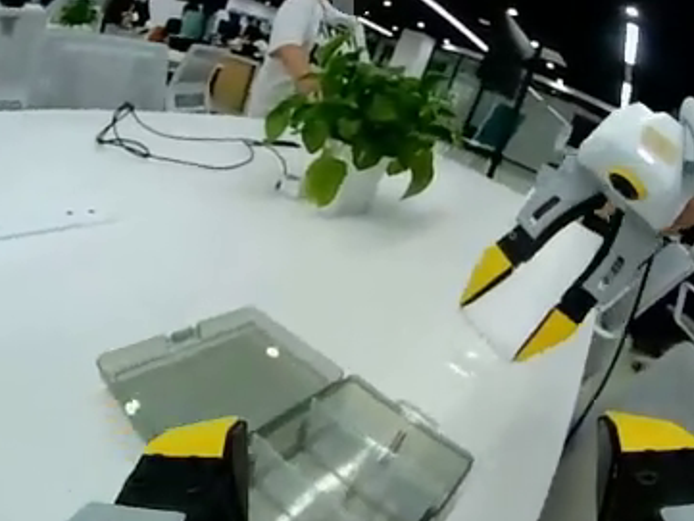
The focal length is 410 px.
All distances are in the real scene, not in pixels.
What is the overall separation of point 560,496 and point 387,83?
0.64 metres

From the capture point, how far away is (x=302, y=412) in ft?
0.87

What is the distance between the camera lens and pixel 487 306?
0.27 meters

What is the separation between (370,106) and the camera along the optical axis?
2.065ft

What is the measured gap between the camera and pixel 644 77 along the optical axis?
3813 millimetres

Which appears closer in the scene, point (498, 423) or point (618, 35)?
point (498, 423)

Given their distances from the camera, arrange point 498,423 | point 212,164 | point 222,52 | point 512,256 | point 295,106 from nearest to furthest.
point 512,256
point 498,423
point 295,106
point 212,164
point 222,52

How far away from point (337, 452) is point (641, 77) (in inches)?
229.44

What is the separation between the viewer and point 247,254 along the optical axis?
504 mm

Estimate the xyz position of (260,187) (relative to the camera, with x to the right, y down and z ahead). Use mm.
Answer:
(-161, -131, 725)

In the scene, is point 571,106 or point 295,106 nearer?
point 295,106

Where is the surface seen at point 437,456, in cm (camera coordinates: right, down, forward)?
(6.0, 14.2, 26.2)

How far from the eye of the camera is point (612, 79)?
14.121ft

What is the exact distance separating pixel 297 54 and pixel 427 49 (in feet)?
14.53

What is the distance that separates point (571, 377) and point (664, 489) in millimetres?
473

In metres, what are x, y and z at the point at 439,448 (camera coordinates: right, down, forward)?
(0.061, 0.135, 0.261)

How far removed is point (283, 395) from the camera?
0.941 ft

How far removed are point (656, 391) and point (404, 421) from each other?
260mm

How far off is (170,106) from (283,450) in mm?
2749

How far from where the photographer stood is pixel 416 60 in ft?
16.58

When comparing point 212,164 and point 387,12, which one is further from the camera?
point 387,12

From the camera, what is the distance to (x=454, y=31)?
16.765ft

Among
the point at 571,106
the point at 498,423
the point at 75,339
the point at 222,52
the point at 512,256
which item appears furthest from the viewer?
the point at 571,106
